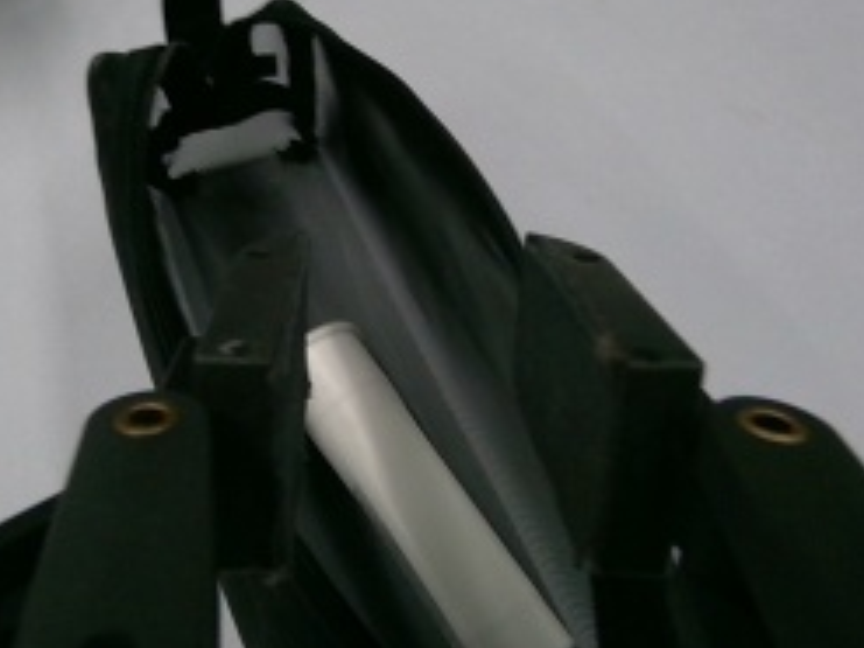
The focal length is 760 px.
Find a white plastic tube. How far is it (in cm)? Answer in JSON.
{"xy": [372, 443], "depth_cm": 18.2}
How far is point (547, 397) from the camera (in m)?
0.089
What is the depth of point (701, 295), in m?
0.222
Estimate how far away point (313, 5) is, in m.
0.312
